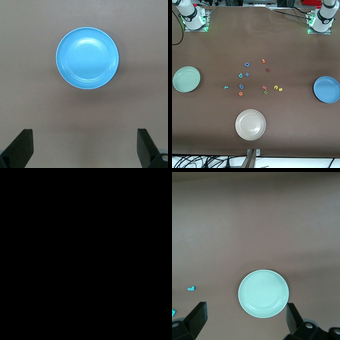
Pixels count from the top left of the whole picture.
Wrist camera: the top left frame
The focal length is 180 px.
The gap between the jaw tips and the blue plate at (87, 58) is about 16 in.
